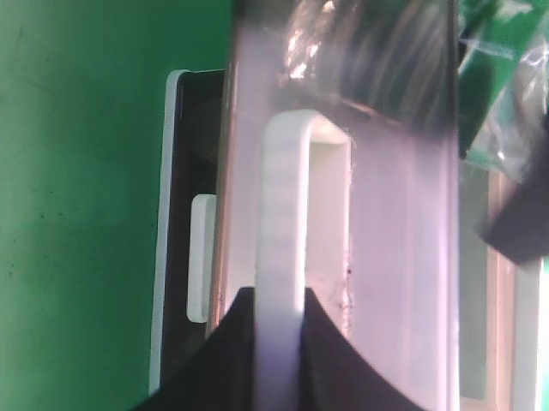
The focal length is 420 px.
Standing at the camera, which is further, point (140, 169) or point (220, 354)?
point (140, 169)

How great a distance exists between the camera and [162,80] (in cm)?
38.4

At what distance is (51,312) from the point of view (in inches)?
11.14

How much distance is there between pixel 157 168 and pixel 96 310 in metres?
0.13

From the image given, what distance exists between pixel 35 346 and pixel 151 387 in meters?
0.12

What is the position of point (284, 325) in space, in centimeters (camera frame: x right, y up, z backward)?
(0.2, -3.0, -9.2)

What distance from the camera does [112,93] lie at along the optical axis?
1.087ft

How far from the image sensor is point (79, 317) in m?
0.30

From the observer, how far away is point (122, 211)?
1.113ft

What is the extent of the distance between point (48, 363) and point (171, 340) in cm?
8.0

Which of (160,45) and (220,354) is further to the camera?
(160,45)

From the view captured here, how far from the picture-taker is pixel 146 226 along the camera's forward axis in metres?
0.36

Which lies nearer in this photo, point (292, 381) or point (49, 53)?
point (292, 381)

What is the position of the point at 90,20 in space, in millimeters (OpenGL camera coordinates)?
(-137, 125, -312)

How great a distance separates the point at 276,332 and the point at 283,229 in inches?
0.89

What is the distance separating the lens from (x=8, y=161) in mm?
255

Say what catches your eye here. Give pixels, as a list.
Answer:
- bottle (497, 128)

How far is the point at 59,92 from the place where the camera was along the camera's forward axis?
0.29 m
